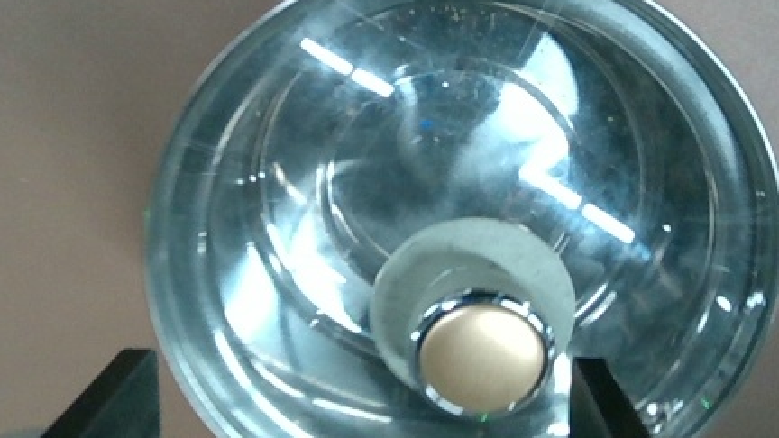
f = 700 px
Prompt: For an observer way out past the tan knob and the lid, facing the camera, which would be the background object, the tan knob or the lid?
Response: the tan knob

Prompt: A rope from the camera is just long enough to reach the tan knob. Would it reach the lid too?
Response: no

